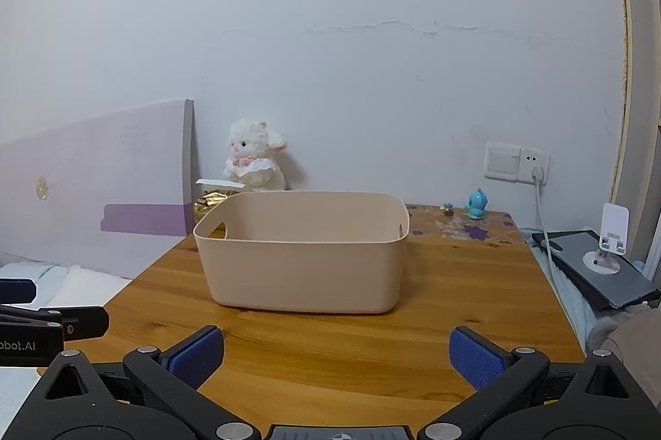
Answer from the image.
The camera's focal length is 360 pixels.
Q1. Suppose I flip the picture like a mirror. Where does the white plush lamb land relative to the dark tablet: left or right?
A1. right

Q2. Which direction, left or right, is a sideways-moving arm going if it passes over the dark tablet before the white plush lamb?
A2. left

